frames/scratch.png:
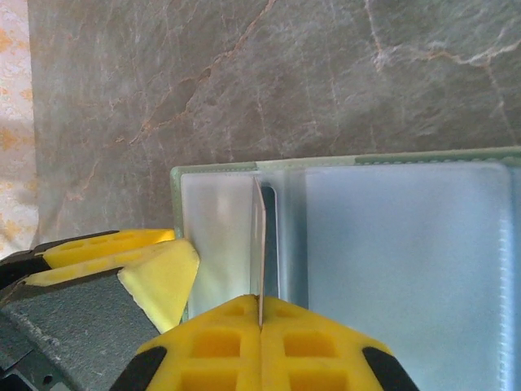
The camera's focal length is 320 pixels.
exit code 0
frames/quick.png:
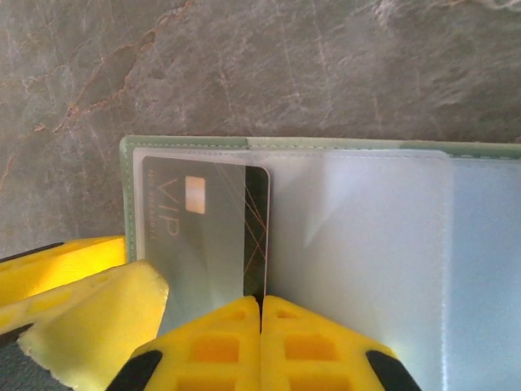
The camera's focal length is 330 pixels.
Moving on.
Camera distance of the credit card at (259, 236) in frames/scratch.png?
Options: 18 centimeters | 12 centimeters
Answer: 12 centimeters
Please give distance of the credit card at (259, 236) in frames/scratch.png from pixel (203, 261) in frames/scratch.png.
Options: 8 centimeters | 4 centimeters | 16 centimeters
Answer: 4 centimeters
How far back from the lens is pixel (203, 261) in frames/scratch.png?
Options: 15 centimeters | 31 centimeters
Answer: 15 centimeters
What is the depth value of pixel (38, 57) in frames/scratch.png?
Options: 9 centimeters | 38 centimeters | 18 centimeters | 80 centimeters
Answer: 38 centimeters
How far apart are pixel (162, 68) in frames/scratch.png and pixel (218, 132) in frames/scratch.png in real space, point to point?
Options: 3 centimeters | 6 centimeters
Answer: 6 centimeters
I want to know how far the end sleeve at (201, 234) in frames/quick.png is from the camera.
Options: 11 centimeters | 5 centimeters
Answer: 11 centimeters
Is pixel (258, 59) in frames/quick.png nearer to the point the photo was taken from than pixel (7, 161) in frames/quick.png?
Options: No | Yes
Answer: Yes
